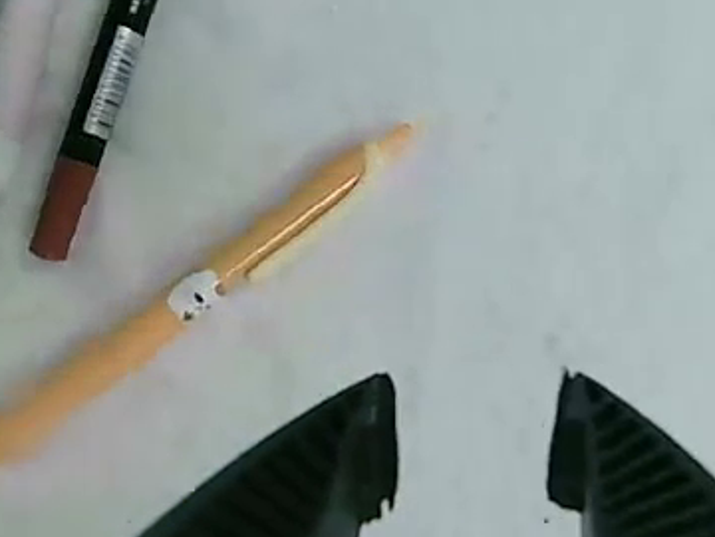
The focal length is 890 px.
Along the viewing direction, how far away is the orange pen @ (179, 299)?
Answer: About 26.3cm.
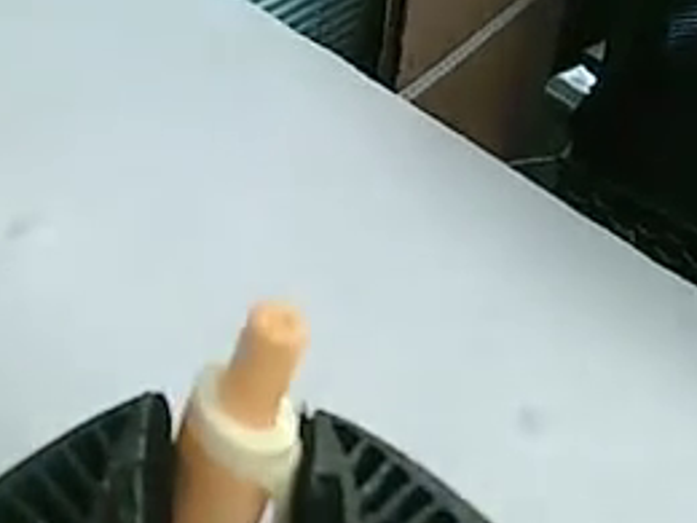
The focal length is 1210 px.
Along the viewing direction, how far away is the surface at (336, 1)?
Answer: About 136.5cm.
